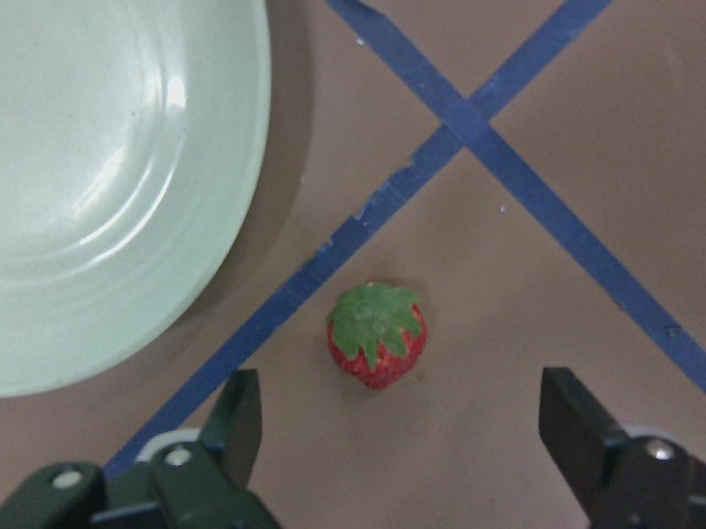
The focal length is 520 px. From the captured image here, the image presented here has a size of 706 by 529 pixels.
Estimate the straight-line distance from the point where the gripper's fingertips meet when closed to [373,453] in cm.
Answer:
4.4

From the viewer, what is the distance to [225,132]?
147 mm

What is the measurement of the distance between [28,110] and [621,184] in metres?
0.186

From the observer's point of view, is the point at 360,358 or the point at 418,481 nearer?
the point at 360,358

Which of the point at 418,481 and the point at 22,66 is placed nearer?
the point at 22,66

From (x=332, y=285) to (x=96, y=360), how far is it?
7.7 cm

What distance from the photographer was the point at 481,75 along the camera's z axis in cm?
15.6

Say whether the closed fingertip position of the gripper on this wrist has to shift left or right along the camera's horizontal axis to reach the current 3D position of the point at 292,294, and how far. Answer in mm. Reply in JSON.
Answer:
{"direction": "left", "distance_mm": 35}

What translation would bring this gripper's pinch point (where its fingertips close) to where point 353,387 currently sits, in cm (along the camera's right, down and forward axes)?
(-1.4, 0.5, 2.4)

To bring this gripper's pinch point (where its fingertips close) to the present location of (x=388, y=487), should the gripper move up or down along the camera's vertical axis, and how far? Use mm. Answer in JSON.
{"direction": "down", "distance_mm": 45}

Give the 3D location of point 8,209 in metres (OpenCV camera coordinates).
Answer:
(-0.114, -0.017, 0.166)

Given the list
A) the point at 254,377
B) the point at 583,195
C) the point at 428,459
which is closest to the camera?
the point at 254,377

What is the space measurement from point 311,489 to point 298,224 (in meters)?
0.102

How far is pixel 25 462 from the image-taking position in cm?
19.8

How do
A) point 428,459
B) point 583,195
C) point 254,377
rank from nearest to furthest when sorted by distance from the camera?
point 254,377, point 583,195, point 428,459

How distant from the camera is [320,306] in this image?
0.177 meters

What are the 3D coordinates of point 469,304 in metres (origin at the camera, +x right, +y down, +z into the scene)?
(0.036, 0.014, 0.174)

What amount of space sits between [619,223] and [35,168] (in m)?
0.186

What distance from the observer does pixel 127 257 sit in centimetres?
16.4

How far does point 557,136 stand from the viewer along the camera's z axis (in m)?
0.159

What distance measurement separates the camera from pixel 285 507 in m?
0.197

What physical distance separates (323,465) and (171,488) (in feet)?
0.353

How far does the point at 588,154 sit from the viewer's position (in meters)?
0.160

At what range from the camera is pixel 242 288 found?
176 millimetres

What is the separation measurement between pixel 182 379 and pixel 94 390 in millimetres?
34

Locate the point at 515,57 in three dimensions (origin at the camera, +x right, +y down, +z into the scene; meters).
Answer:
(0.046, -0.062, 0.154)

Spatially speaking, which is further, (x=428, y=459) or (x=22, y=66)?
(x=428, y=459)
